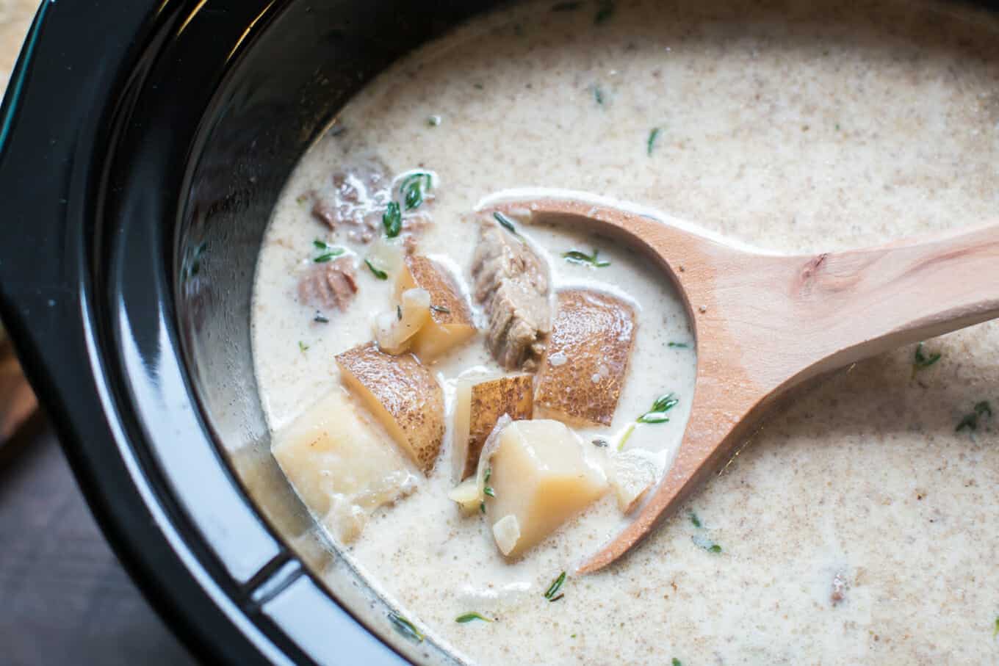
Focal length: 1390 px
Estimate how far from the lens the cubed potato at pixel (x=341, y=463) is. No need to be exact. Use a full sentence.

The distance from the camera to the cubed potato at pixel (x=341, y=463) is 26 cm.

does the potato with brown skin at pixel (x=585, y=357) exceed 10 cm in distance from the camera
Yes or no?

Yes

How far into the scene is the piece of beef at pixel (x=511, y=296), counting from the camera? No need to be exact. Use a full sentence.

The piece of beef at pixel (x=511, y=296) lies at roughly 26 cm from the camera.

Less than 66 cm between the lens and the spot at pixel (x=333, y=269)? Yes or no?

Yes

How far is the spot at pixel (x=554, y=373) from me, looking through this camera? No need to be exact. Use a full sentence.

The range from the camera to the spot at pixel (x=554, y=373) is 26 cm.

